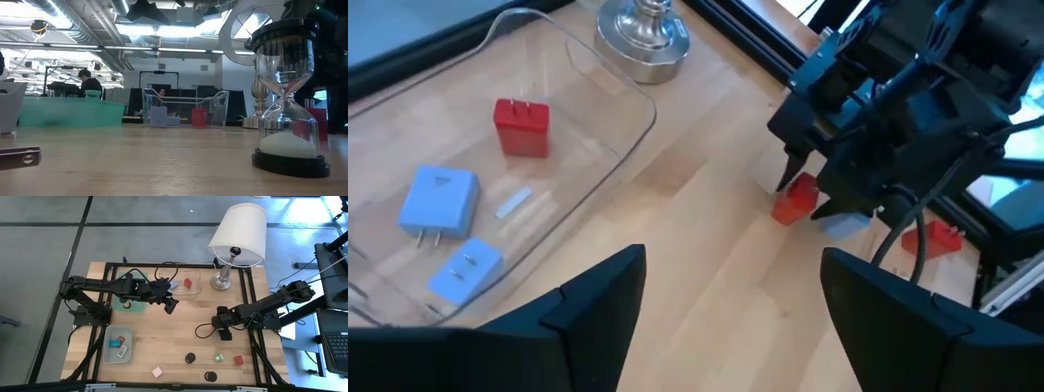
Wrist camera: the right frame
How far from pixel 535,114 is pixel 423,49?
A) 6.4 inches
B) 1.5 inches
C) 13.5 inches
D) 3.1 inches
A)

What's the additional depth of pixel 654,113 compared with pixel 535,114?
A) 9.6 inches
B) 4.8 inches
B)

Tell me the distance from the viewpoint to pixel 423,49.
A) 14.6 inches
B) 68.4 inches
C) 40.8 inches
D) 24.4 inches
A)

